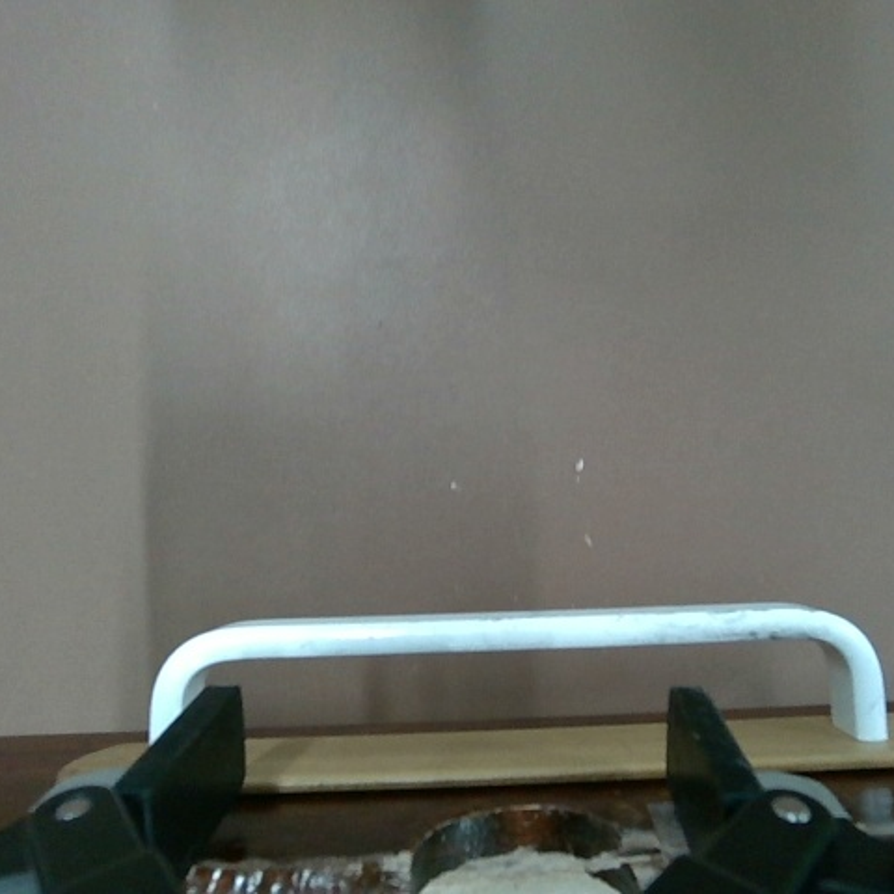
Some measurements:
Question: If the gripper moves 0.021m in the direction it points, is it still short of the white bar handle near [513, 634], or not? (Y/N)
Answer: N

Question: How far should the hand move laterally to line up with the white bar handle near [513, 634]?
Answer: Approximately 0.5in to the right.

